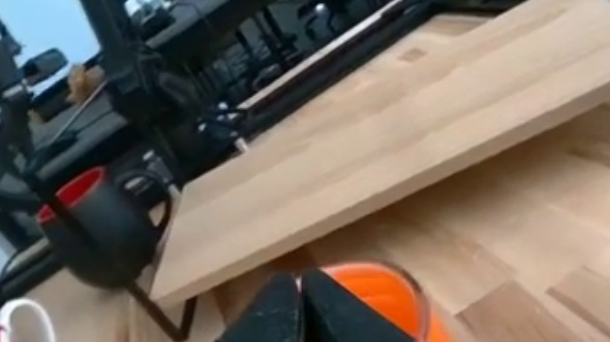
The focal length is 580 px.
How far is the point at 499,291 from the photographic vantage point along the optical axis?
0.331m

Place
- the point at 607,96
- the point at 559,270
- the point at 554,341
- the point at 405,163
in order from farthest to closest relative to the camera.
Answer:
the point at 405,163
the point at 607,96
the point at 559,270
the point at 554,341

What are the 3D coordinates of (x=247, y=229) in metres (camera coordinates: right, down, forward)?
(-0.046, 0.046, 0.446)

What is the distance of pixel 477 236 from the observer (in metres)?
0.380

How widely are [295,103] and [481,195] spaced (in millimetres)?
412

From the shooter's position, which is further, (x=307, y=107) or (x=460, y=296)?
(x=307, y=107)

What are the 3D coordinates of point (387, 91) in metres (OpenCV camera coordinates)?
(0.072, -0.071, 0.531)

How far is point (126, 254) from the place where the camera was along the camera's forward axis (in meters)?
0.541

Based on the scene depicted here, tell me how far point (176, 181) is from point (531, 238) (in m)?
0.478

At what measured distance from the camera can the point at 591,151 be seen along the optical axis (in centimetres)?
39.5

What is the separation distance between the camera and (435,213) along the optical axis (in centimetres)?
42.3

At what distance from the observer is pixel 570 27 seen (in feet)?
1.490

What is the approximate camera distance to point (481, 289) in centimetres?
33.9

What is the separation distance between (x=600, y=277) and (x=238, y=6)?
889 millimetres

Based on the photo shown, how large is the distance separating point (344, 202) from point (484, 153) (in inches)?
3.77

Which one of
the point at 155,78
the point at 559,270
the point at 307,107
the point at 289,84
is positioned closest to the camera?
the point at 559,270

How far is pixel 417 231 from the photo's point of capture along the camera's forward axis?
16.44 inches

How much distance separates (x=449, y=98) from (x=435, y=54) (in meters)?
0.102

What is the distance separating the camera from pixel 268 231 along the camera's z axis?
428 mm

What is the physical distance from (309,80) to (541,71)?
16.86 inches

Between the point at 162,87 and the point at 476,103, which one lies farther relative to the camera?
the point at 162,87

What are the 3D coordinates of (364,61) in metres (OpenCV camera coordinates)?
(0.076, -0.145, 0.783)

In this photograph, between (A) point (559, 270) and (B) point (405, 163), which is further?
(B) point (405, 163)
